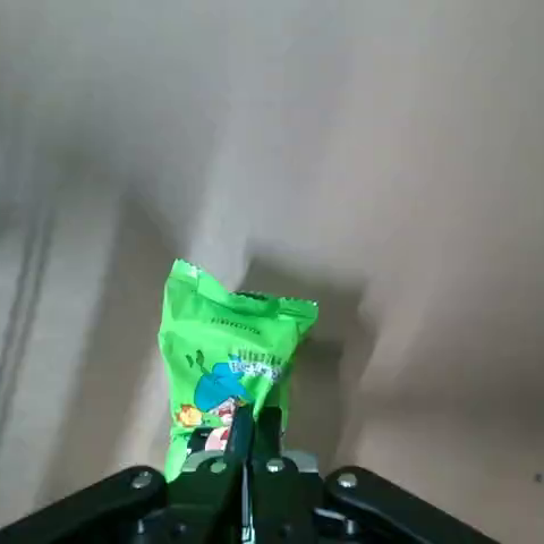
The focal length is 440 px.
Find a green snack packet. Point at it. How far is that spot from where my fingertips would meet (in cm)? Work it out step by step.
Where the fingertips would meet: at (259, 427), depth ≈ 15.6 cm
Green snack packet: at (228, 345), depth ≈ 14.4 cm
Ahead = object depth - fingertip depth = 14.4 - 15.6 = -1.2 cm
Right of the fingertips ≈ -1.0 cm
Down from the fingertips ≈ -3.1 cm
Distance = sqrt(ahead^2 + right^2 + down^2) = sqrt((-1.2)^2 + (-1.0)^2 + (-3.1)^2) = 3.5 cm
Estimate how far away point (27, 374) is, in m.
0.235
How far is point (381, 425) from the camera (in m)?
0.167
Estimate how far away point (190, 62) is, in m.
0.180
